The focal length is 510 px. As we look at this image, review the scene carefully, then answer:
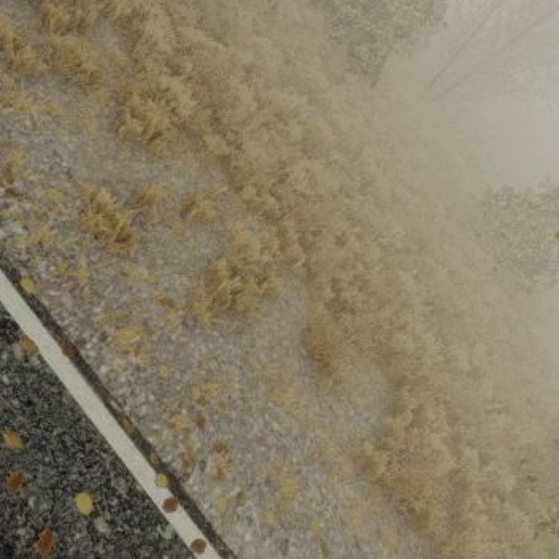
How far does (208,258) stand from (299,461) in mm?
2477

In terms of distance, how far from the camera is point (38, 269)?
465 centimetres

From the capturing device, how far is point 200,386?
538 cm

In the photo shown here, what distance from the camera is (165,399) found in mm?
5052

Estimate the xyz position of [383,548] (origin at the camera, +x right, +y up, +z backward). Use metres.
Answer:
(1.18, -2.92, -6.23)

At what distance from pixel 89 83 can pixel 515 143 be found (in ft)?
78.1

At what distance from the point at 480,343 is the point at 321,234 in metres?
4.23

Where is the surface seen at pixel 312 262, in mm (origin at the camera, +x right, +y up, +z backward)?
(493, 291, -7548)

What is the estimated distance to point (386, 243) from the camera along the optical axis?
9.66 m

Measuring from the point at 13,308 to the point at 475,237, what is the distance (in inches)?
456

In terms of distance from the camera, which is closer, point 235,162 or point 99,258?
point 99,258

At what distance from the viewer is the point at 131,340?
486cm

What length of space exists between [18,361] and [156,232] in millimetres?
2174

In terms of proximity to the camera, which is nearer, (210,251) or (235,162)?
(210,251)

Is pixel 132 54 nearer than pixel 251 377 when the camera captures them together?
No

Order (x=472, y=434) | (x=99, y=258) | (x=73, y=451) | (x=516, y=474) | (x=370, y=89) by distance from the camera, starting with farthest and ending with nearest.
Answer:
(x=370, y=89), (x=516, y=474), (x=472, y=434), (x=99, y=258), (x=73, y=451)

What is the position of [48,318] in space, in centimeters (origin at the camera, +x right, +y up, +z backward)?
(-195, -29, -448)

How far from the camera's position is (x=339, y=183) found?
8.94 m

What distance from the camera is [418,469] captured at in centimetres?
658

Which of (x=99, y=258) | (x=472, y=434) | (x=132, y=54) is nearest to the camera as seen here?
(x=99, y=258)

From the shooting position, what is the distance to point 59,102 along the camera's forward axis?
564cm

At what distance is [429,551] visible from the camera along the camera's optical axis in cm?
677

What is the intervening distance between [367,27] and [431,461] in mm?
9739
